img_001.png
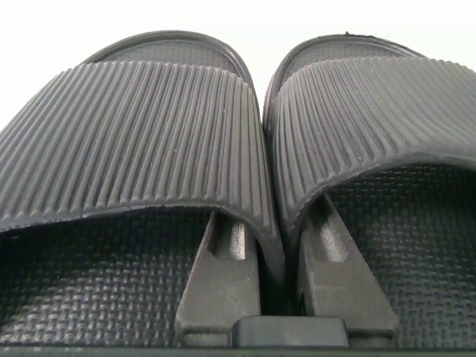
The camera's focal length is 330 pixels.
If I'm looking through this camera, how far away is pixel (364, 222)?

9.9 centimetres.

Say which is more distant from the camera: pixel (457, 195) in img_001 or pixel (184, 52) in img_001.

Pixel (184, 52) in img_001.

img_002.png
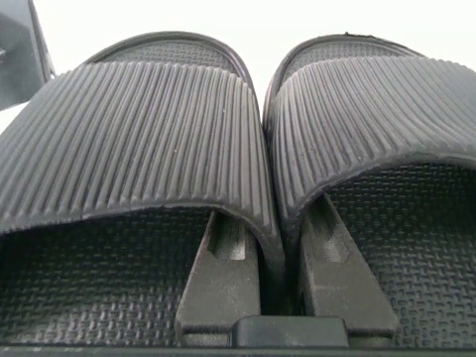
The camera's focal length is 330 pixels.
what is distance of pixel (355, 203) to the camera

10.8 centimetres.

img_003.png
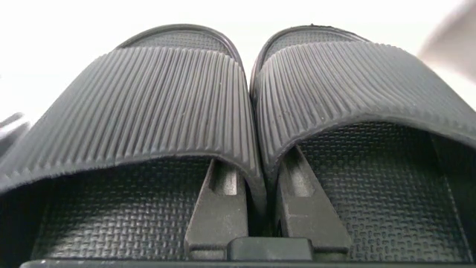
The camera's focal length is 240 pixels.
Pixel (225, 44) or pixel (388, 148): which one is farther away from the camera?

Pixel (225, 44).

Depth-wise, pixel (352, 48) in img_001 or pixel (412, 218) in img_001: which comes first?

Pixel (412, 218) in img_001.

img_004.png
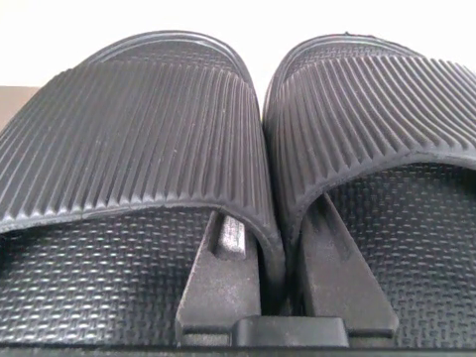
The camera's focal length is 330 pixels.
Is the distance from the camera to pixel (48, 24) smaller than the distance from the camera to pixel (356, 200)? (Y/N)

N.

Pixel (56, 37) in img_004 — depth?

34.3 centimetres.

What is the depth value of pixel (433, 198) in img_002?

10.7 centimetres.

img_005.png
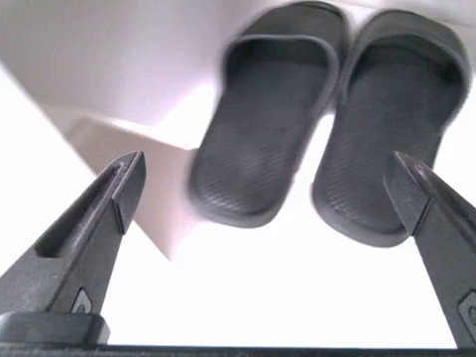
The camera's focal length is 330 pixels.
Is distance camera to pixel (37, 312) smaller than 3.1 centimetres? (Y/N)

N.

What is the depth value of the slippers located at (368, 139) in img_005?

24.9 centimetres.

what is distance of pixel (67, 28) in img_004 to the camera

34.8 centimetres.

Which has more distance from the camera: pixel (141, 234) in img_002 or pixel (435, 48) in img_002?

Pixel (435, 48) in img_002.

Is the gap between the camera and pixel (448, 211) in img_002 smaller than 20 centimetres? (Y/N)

Y.

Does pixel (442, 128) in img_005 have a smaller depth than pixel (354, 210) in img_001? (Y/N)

N.

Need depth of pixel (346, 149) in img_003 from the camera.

10.5 centimetres.

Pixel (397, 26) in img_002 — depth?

38.4 centimetres.

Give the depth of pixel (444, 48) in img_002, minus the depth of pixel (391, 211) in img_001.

23.3 centimetres.

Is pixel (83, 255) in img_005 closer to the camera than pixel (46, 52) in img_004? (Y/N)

Y.

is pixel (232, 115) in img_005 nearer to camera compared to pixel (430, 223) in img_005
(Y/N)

N.

